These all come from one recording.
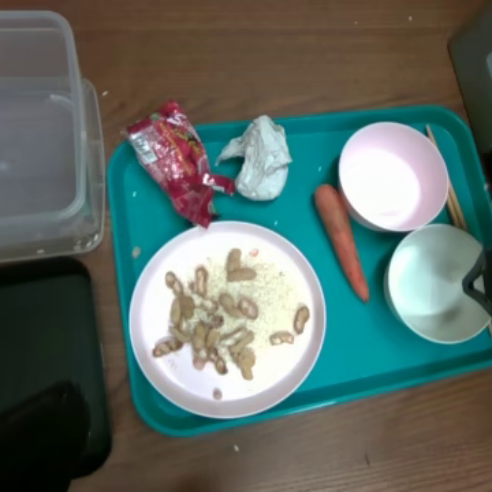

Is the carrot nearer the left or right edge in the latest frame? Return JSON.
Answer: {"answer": "right"}
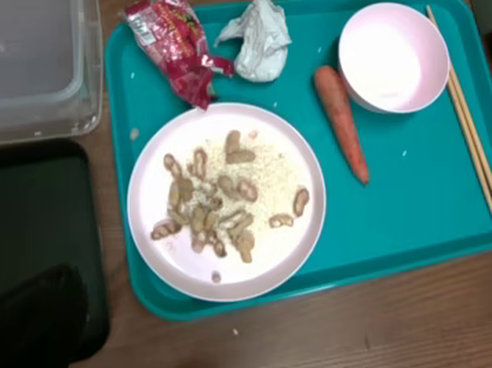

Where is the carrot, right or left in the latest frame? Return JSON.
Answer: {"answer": "right"}
